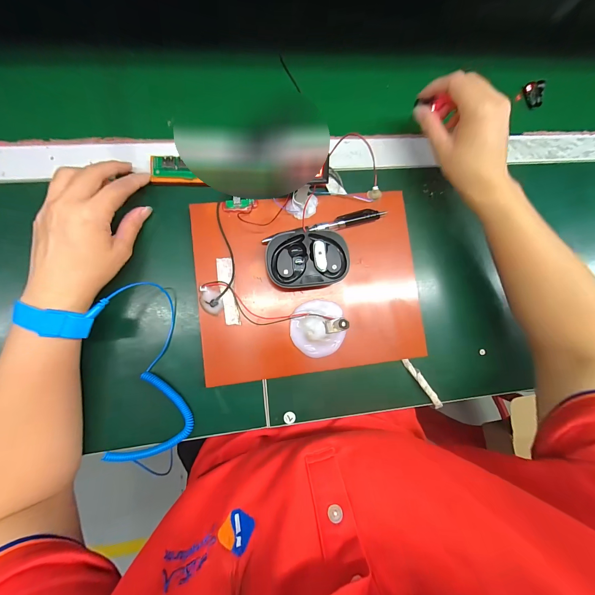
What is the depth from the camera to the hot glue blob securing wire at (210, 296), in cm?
30.2
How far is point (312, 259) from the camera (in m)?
0.28
